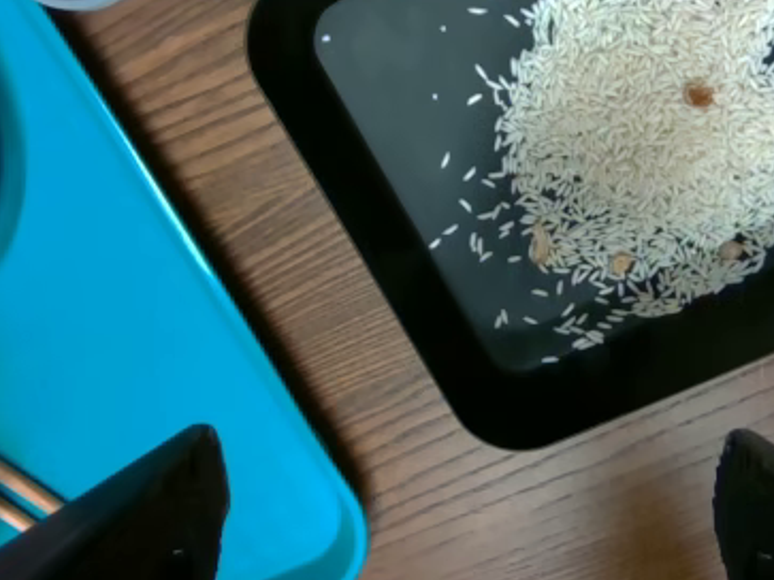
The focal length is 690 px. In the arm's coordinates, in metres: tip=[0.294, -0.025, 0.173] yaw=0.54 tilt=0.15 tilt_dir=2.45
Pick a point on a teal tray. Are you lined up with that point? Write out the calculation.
Teal tray: pixel (86, 350)
Going straight down, the gripper lands at: (493, 169)
Gap right in the picture ≈ -0.179 m
Gap up in the picture ≈ -0.085 m
Picture right, in the arm's axes = (cos(yaw), sin(yaw)) = (cos(0.54), sin(0.54)) = (0.858, 0.514)
Picture up, in the arm's axes = (-sin(yaw), cos(yaw)) = (-0.514, 0.858)
Move = gap right × picture right + gap up × picture up = -0.179 × (0.858, 0.514) + (-0.085) × (-0.514, 0.858) = (-0.110, -0.165) m
Goal = tip + move = (0.294, -0.025) + (-0.110, -0.165) = (0.184, -0.190) m
Distance to move = √((-0.110)² + (-0.165)²) = 0.198 m
Lined up (within 0.02 m)? 0.198 ≥ 0.02, so no
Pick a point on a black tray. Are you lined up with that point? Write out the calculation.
Black tray: pixel (357, 56)
Going straight down, the gripper lands at: (493, 169)
Gap right in the picture ≈ -0.053 m
Gap up in the picture ≈ 0.042 m
Picture right, in the arm's axes = (cos(yaw), sin(yaw)) = (cos(0.54), sin(0.54)) = (0.858, 0.514)
Picture up, in the arm's axes = (-sin(yaw), cos(yaw)) = (-0.514, 0.858)
Move = gap right × picture right + gap up × picture up = -0.053 × (0.858, 0.514) + 0.042 × (-0.514, 0.858) = (-0.067, 0.009) m
Goal = tip + move = (0.294, -0.025) + (-0.067, 0.009) = (0.227, -0.016) m
Distance to move = √((-0.067)² + 0.009²) = 0.068 m
Lined up (within 0.02 m)? 0.068 ≥ 0.02, so no
